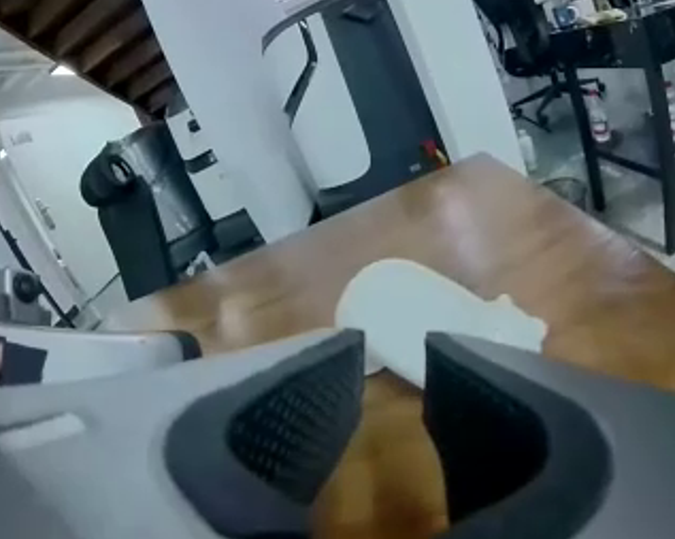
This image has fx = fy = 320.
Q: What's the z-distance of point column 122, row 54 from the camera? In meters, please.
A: 2.046 metres
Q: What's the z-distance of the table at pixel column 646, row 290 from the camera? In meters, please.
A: 0.190 metres
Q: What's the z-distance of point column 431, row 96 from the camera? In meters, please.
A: 0.945 metres
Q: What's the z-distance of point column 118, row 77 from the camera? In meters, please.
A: 2.199 metres
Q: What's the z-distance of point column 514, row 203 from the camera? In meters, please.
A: 0.373 metres
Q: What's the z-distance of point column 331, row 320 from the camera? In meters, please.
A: 0.382 metres
